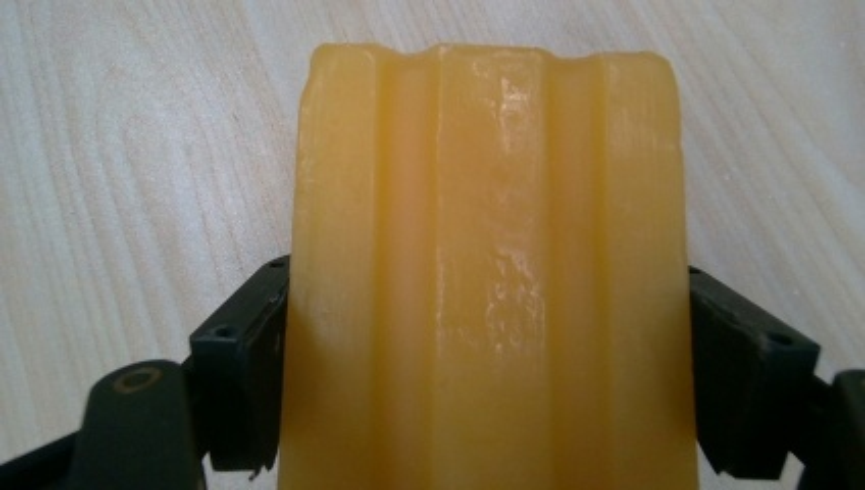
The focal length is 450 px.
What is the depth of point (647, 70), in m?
0.090
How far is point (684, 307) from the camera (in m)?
0.074
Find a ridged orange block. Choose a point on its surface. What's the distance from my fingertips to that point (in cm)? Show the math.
Where the fingertips would meet: at (466, 270), depth ~ 11.2 cm
Ridged orange block: at (488, 337), depth ~ 7.0 cm
Ahead = object depth - fingertip depth = 7.0 - 11.2 = -4.2 cm
Right of the fingertips ~ 0.0 cm
Down from the fingertips ~ 0.8 cm
Distance = sqrt(ahead**2 + right**2 + down**2) = sqrt((-4.2)**2 + 0.0**2 + 0.8**2) = 4.3 cm
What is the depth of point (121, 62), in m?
0.113
